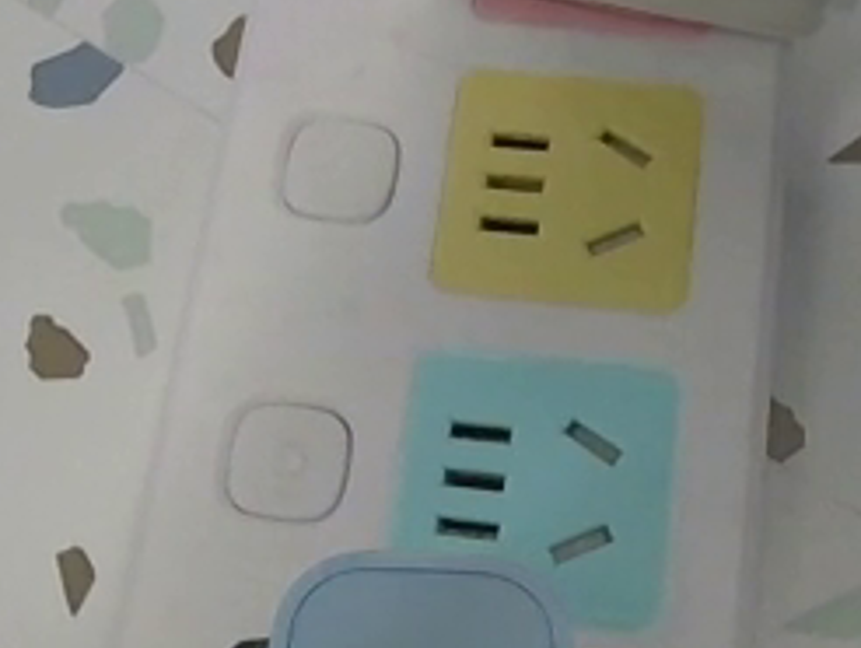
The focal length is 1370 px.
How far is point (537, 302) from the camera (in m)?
0.180
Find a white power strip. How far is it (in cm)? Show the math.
Position in the image: (316, 309)
Edge pixels: (218, 178), (776, 219)
Apparent span = √((776 - 218)² + (219 - 178)²) = 560 px
Physical span ≈ 7.7 cm
Depth = focal length · physical span / apparent span = 1370 · 7.7 / 560 = 18.8 cm
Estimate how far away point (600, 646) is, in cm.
16.5
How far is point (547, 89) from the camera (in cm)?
19.0
